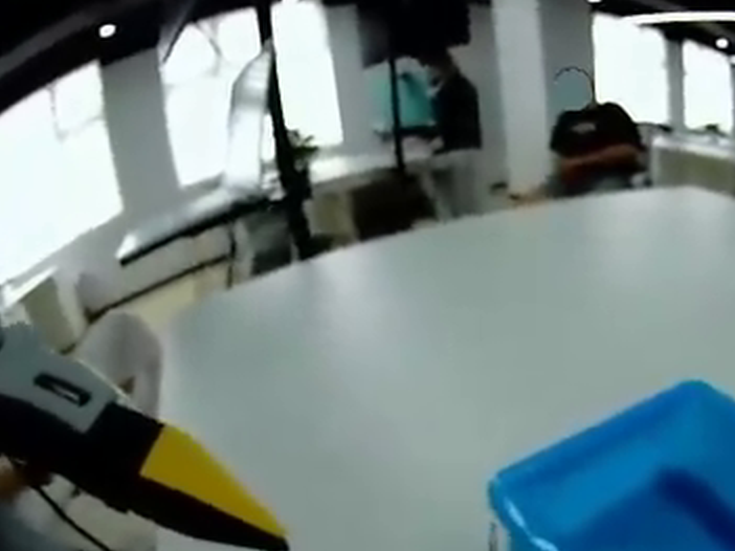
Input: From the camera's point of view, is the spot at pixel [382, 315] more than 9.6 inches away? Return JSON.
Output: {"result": true}
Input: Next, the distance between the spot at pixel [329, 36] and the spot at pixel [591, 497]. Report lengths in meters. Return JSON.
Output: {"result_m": 4.211}
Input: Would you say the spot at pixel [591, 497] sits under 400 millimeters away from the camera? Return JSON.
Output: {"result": true}
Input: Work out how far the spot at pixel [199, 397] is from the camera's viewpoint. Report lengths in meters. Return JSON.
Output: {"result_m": 0.358}
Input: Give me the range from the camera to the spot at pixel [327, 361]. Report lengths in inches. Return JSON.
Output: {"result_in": 14.3}
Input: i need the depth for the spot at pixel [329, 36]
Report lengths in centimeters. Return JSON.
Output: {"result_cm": 364.4}
